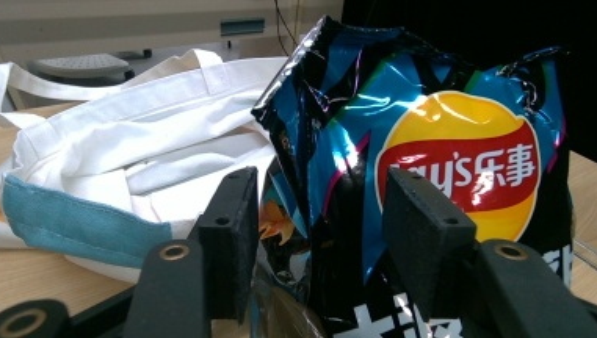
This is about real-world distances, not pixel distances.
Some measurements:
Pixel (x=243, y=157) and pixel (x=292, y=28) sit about 142 cm from each other.
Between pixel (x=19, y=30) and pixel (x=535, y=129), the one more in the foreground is pixel (x=535, y=129).
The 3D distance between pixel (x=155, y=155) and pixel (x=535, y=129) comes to 30 cm.
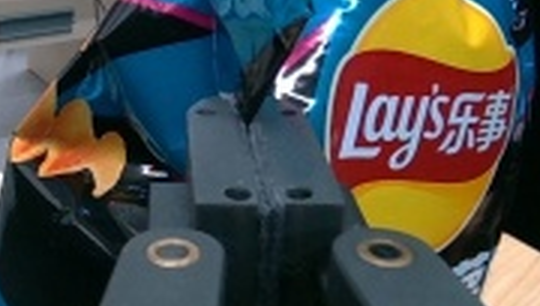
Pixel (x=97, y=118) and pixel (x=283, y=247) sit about 8 cm from each other.
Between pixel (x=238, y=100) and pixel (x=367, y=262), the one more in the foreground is pixel (x=367, y=262).
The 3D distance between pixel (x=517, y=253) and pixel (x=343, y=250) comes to 59 cm.
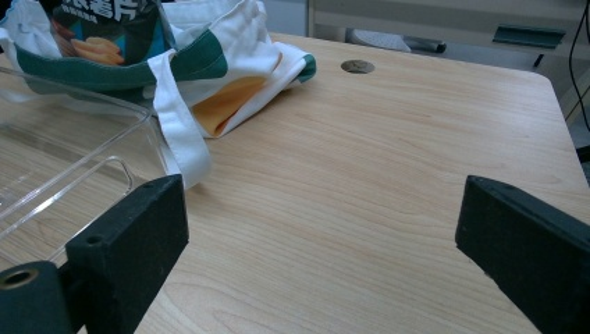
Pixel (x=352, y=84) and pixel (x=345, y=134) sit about 12 cm from each other.
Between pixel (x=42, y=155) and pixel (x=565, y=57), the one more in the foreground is pixel (x=42, y=155).
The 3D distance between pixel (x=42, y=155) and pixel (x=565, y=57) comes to 168 cm.
